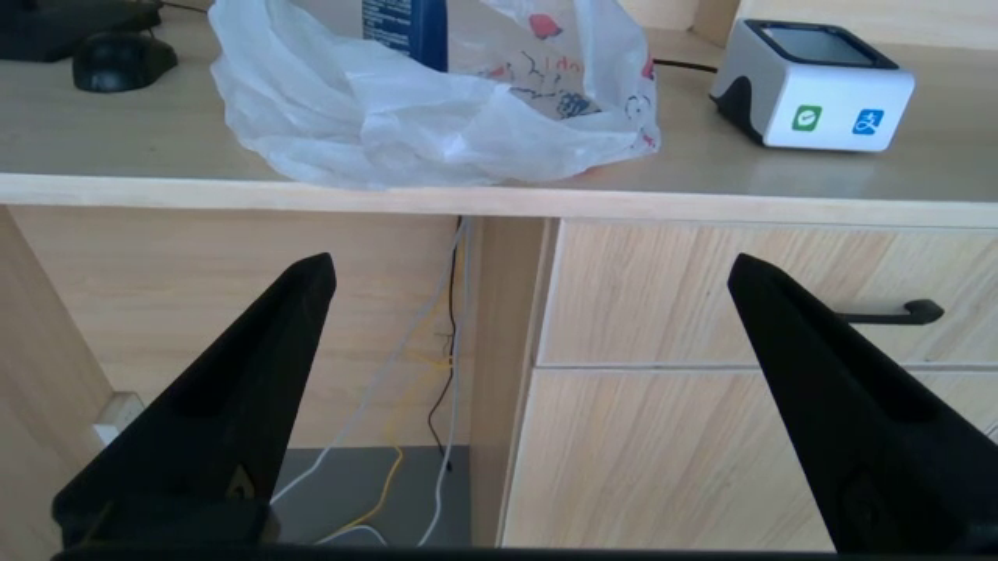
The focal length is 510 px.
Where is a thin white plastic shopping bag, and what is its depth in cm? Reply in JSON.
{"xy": [437, 108], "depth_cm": 20.3}
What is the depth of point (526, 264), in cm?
38.3
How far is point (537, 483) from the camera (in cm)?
47.9
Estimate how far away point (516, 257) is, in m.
0.427
